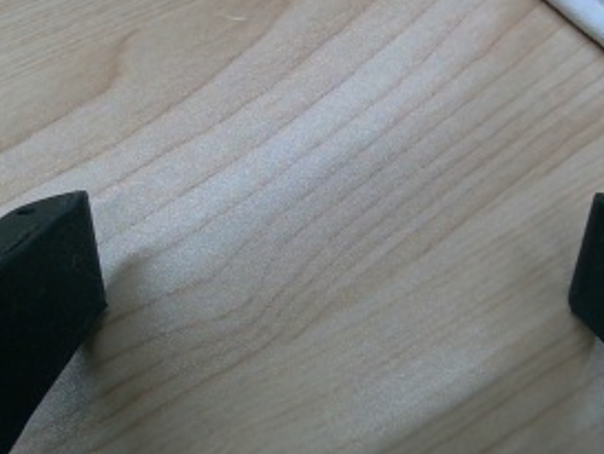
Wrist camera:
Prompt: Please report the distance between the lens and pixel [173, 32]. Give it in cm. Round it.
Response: It's roughly 12 cm from the lens.

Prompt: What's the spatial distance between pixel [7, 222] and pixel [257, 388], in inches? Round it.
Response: Estimated: 2 in.

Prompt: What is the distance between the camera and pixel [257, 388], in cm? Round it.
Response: 9 cm from the camera.

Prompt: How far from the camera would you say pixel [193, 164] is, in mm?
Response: About 106 mm.

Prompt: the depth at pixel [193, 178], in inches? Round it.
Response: Around 4 in.

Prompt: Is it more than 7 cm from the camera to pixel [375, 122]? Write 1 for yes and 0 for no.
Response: 1

